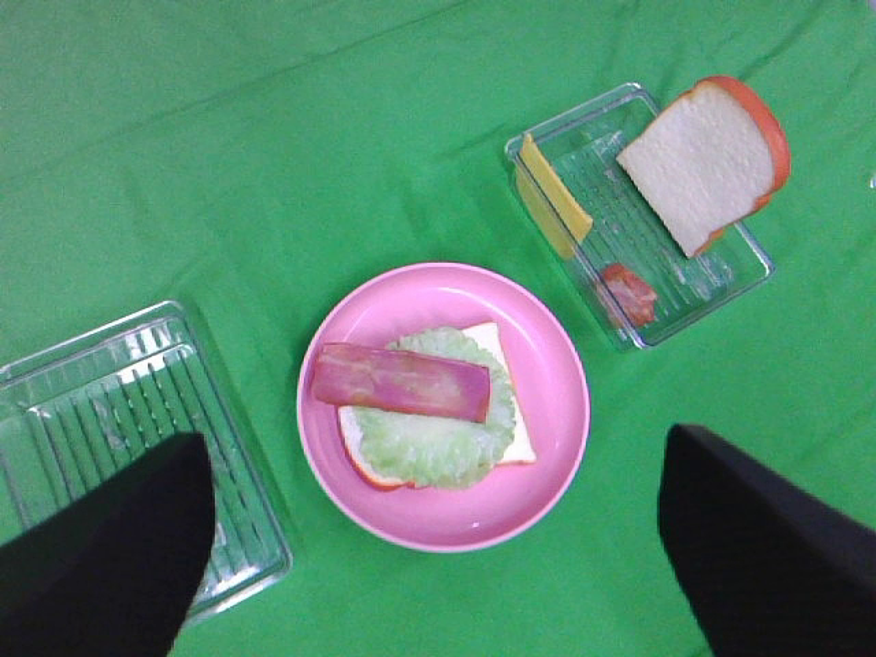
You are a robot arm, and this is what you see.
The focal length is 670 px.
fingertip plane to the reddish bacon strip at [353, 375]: 32.5 cm
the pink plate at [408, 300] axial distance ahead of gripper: 37.9 cm
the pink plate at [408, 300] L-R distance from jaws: 1.5 cm to the left
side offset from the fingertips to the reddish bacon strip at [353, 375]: 5.3 cm to the left
